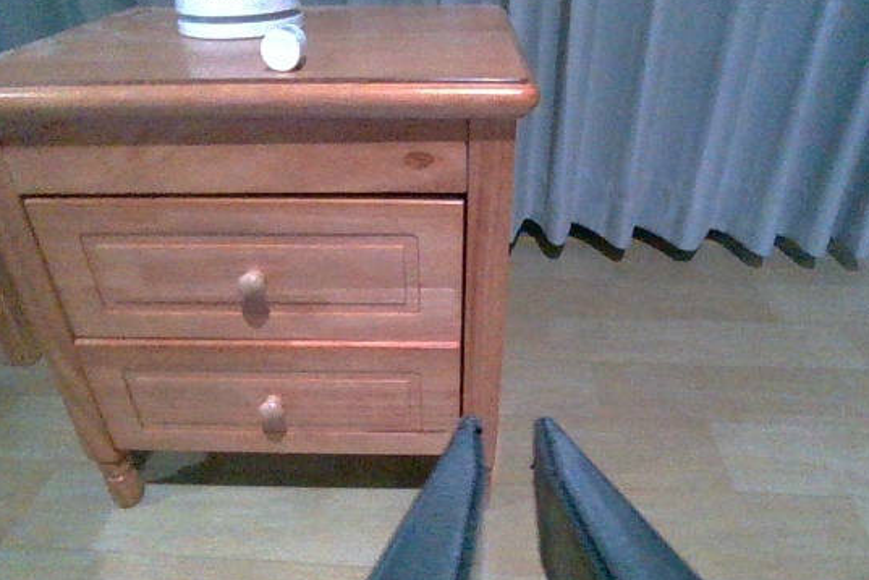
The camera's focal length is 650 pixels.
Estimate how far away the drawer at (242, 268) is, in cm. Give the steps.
Actual size ~ 38.2 cm
Opposite edges: (49, 268), (461, 270)
Size in the image = sqrt((461 - 49)**2 + (270 - 268)**2) = 412 px
Distance from the camera = focal length * actual size / size in the image = 650 * 38.2 / 412 = 60.3 cm
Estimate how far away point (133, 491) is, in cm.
76.5
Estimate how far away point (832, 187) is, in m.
1.17
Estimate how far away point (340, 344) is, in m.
0.63
